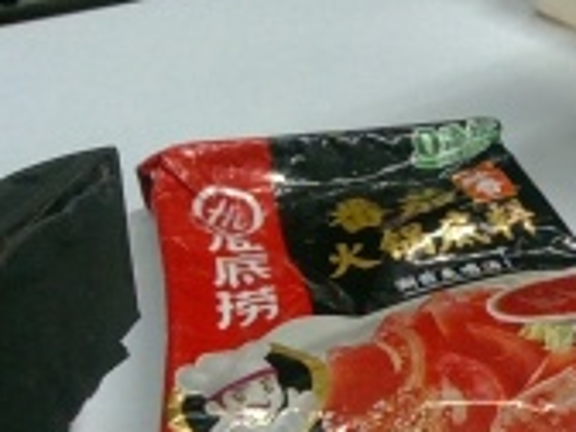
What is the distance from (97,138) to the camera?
36.8 centimetres

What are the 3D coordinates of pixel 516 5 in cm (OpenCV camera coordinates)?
(16.6, -15.4, 51.7)

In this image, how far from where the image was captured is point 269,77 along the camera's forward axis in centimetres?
42.3

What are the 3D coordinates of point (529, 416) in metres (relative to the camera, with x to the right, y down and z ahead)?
(0.058, 0.048, 0.176)

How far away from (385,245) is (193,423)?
98 mm

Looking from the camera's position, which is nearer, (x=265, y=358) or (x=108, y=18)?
(x=265, y=358)

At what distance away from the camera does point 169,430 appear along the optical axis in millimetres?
189

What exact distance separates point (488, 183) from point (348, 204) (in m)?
0.055

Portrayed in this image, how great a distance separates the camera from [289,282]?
0.786 ft

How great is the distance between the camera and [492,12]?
1.666ft

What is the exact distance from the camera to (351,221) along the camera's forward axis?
27.8cm

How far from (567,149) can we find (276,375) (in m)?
0.222

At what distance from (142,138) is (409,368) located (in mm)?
215

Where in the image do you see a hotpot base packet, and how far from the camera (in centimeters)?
[416, 344], 20.1 centimeters

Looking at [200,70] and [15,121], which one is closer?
[15,121]

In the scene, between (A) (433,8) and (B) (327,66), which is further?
(A) (433,8)

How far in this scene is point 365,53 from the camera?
17.66 inches

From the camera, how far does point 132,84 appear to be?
41.6cm
